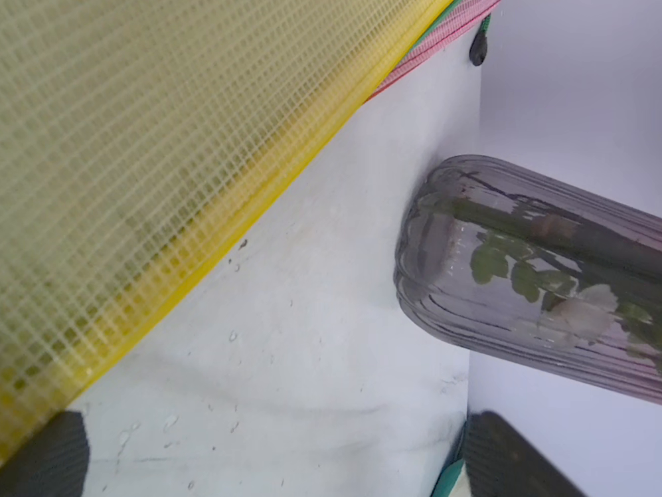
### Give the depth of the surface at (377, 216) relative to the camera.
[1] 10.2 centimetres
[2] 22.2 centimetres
[2] 22.2 centimetres

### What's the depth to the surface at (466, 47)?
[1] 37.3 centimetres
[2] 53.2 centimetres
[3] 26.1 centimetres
[3] 26.1 centimetres

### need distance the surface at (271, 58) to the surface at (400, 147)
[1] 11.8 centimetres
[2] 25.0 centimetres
[1] 11.8 centimetres

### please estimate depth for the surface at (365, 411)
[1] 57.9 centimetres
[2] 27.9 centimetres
[2] 27.9 centimetres

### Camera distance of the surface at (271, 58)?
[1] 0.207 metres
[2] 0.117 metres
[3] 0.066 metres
[2] 0.117 metres

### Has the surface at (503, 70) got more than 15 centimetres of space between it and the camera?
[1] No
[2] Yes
[2] Yes

